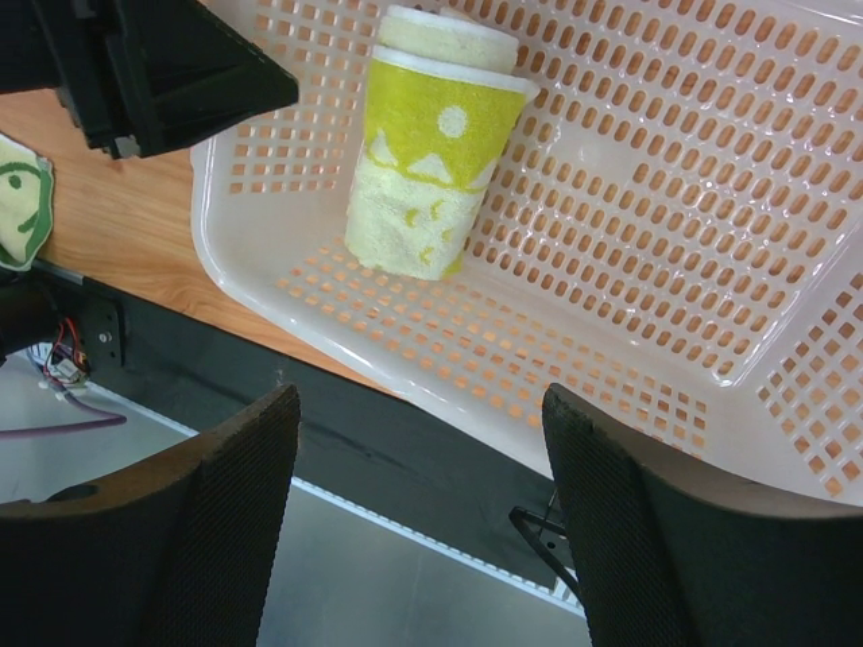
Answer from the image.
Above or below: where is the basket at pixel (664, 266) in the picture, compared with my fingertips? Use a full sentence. In the picture, the basket at pixel (664, 266) is above the fingertips.
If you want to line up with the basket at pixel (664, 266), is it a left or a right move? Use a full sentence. The basket at pixel (664, 266) is positioned to the gripper's right.
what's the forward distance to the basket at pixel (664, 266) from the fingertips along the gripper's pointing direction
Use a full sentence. Moving straight along its axis, the tool tip reaches the level of the basket at pixel (664, 266) after 13.7 centimetres.
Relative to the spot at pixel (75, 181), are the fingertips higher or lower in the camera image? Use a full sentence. In the camera image, the fingertips appear lower than the spot at pixel (75, 181).
